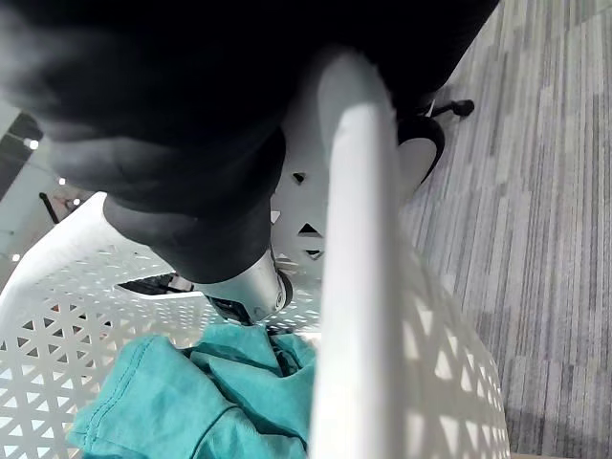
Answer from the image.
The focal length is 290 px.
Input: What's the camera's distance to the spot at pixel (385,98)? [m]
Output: 0.052 m
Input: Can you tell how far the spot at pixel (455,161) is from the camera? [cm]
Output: 95.8 cm
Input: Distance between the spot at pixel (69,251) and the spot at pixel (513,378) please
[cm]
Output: 79.5 cm
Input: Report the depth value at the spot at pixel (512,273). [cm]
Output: 69.3 cm
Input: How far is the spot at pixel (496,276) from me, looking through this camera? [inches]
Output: 28.3 in
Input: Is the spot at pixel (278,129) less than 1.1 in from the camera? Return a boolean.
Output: false
